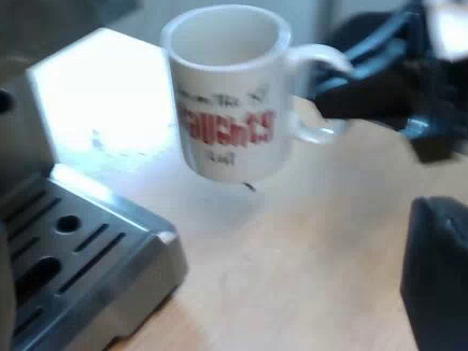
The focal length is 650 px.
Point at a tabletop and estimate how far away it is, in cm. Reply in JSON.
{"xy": [339, 243], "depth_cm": 53.3}
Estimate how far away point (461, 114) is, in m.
0.350
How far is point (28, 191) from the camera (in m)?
0.495
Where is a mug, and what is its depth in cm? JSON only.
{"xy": [227, 93], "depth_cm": 38.7}
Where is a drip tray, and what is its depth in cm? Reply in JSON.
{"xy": [87, 237], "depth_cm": 45.5}
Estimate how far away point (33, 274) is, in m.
0.431
